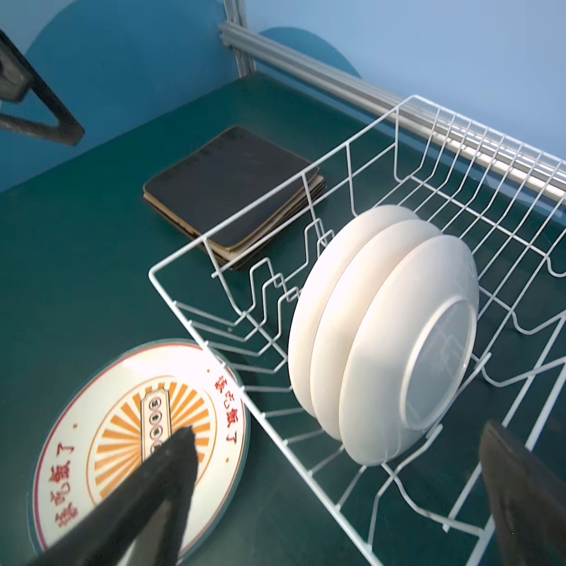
- How far off is the round plate at (164, 390) from whoever took this picture?
a: 35.2 cm b: 69.8 cm
- a: 35.2 cm
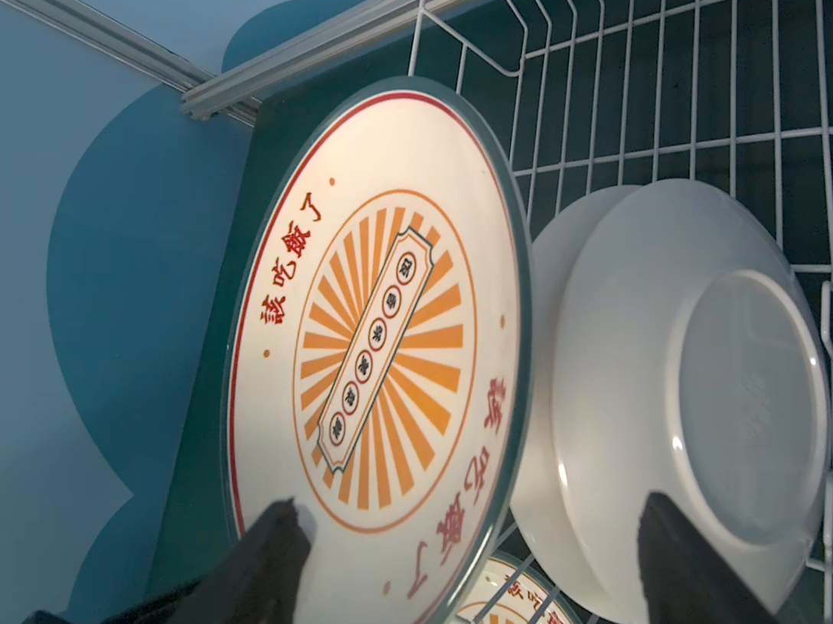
- How far off is the round plate at (379, 361) from whoever took this picture?
a: 42.4 cm b: 86.4 cm c: 20.8 cm
- c: 20.8 cm
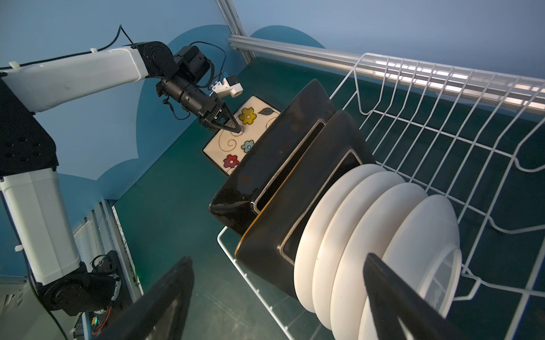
- How far off is the dish rack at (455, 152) from whoever took this picture?
a: 34.5 cm b: 8.8 cm c: 17.4 cm
- a: 34.5 cm
